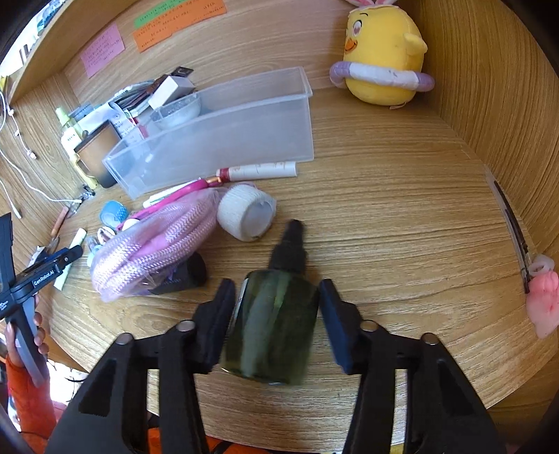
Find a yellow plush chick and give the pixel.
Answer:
[382,56]

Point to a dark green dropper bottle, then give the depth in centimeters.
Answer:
[274, 321], 8.6 centimeters

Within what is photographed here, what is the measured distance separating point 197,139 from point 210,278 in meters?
0.13

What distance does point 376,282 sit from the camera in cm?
12.2

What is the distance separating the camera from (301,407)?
0.284 feet

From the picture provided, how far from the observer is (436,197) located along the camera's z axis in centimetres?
14.7

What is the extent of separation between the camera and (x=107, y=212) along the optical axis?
0.653 ft

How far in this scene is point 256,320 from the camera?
0.09 meters

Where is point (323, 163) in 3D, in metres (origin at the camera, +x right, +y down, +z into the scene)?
(0.048, -0.068, 0.203)

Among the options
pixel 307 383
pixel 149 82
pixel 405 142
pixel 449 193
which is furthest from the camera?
pixel 149 82

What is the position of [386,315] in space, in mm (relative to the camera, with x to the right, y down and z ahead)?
(65, 48, 107)

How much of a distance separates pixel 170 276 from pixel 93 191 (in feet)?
1.33

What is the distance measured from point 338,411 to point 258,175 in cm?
19.7

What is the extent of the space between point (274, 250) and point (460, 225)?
0.488ft

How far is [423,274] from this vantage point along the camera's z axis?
115 mm

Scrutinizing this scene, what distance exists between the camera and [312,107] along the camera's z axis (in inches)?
11.97

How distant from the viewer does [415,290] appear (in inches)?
4.34

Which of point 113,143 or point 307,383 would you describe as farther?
point 113,143
